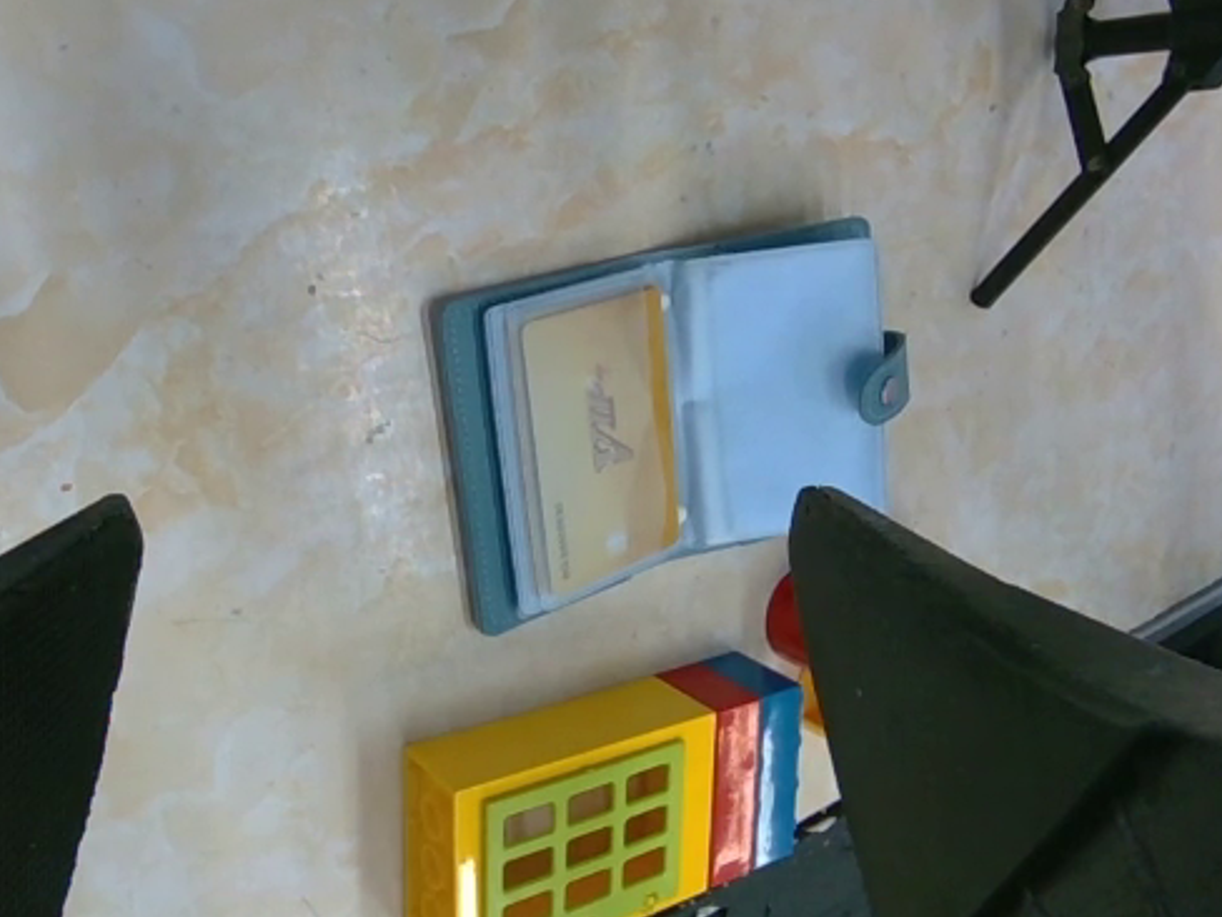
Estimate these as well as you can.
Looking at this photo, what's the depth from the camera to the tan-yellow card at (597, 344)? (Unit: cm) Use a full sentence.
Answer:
The camera sees the tan-yellow card at (597, 344) at a depth of 32.4 cm.
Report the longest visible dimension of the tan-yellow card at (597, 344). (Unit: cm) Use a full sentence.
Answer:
At full length, the tan-yellow card at (597, 344) measures close to 8.4 cm.
